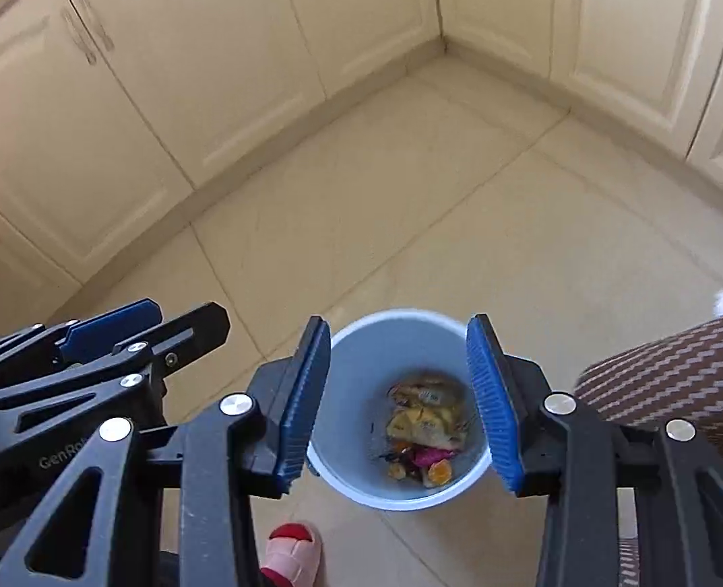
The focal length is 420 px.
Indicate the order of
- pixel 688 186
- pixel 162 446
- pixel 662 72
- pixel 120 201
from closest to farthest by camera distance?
1. pixel 162 446
2. pixel 662 72
3. pixel 688 186
4. pixel 120 201

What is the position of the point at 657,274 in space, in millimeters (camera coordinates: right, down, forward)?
(602, -15, 697)

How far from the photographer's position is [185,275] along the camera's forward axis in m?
1.035

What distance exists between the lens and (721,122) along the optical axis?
514 mm

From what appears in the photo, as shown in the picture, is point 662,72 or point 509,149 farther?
point 509,149

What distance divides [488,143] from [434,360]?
66.1 centimetres

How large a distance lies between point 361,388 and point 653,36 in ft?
2.683

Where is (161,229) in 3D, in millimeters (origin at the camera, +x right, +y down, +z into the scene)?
(-555, -155, 1044)

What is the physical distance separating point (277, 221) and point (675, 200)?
98.8cm

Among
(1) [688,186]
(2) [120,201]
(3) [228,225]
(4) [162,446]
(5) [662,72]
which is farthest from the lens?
(3) [228,225]

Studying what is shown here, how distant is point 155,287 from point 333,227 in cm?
52.6

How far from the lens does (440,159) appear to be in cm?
99.4

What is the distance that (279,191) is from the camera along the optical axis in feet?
3.571

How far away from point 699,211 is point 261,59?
110.1 cm

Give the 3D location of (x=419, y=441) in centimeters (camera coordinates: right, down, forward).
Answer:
(8.7, 24.1, 63.5)

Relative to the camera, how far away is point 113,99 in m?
0.707

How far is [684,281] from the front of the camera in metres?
0.670

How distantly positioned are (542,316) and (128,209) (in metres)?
0.981

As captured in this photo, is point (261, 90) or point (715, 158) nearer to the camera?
point (715, 158)

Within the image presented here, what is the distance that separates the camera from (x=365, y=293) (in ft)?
2.883

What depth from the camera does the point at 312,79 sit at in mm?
964

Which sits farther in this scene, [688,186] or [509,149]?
[509,149]

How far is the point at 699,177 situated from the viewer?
65.8cm
